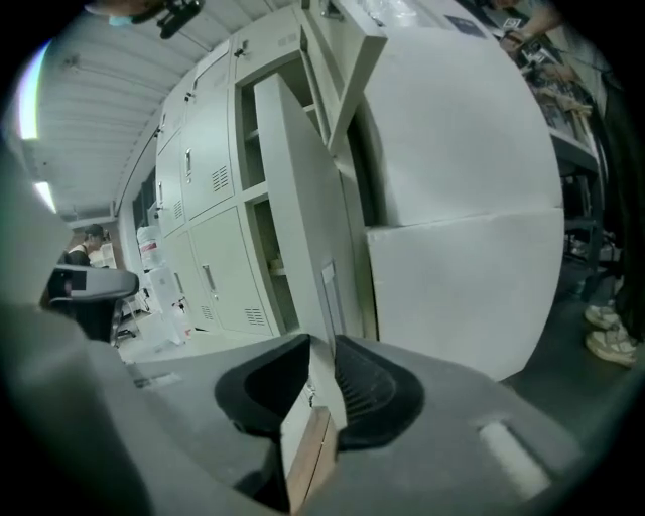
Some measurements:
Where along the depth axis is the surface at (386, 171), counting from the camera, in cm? 24.9
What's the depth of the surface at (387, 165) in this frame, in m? 0.238
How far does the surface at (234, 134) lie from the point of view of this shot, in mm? 329
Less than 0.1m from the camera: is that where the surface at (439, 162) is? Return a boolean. False
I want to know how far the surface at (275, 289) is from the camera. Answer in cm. 46.0
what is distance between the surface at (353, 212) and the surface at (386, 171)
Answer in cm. 10.1
